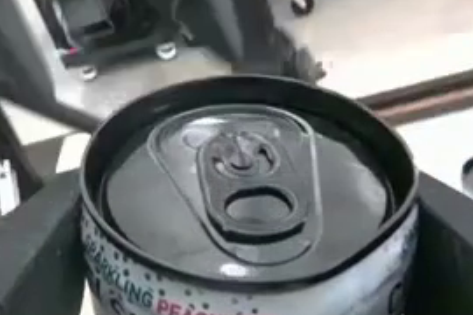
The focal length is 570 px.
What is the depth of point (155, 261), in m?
0.079
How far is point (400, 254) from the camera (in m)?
0.080
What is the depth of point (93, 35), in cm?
307.9
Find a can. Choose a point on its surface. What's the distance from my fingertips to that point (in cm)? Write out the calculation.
Where the fingertips would meet: pixel (211, 196), depth ~ 10.9 cm
Can: pixel (249, 221), depth ~ 8.8 cm
Ahead = object depth - fingertip depth = 8.8 - 10.9 = -2.1 cm
Right of the fingertips ~ 0.4 cm
Down from the fingertips ~ 0.0 cm
Straight-line distance = sqrt(ahead**2 + right**2 + down**2) = sqrt((-2.1)**2 + 0.4**2 + 0.0**2) = 2.1 cm
